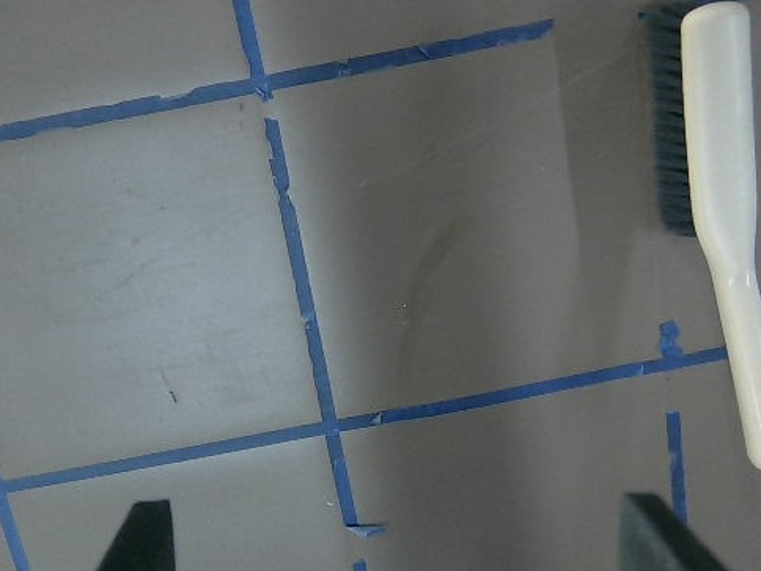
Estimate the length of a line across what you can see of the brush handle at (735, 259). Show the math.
Real size: about 27.9 cm
Opposite edges: (709, 5), (757, 467)
Size in the image = sqrt((757 - 709)^2 + (467 - 5)^2) = 464 px
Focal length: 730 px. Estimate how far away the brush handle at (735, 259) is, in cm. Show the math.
Distance = focal length * real size / size in the image = 730 * 27.9 / 464 = 43.9 cm
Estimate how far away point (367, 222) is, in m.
0.479
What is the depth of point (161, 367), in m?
0.501
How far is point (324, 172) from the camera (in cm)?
47.0
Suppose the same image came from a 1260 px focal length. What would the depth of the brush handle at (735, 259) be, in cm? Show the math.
Distance = focal length * real size / size in the image = 1260 * 27.9 / 464 = 75.8 cm
